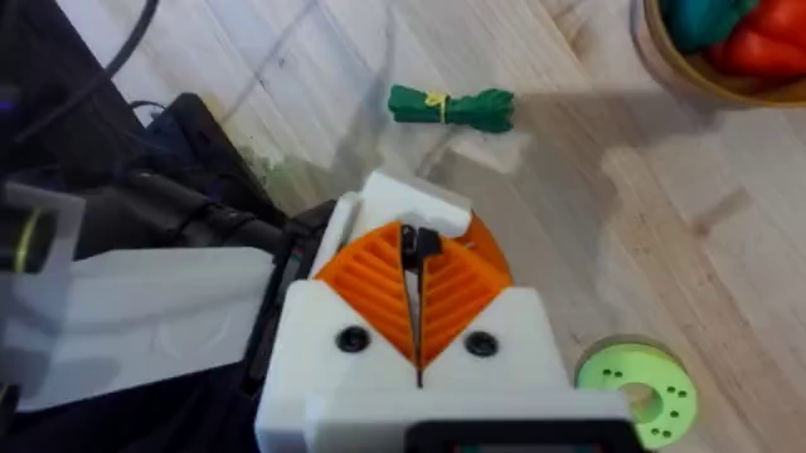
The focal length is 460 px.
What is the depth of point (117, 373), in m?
0.180
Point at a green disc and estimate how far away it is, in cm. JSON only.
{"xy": [636, 385], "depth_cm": 38.0}
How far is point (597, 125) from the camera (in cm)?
35.5
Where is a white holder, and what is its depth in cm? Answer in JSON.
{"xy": [403, 199], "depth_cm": 21.4}
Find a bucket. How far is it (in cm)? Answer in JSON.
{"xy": [681, 69], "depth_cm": 25.6}
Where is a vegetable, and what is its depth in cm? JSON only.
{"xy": [450, 107], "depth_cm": 35.8}
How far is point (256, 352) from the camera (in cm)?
22.8
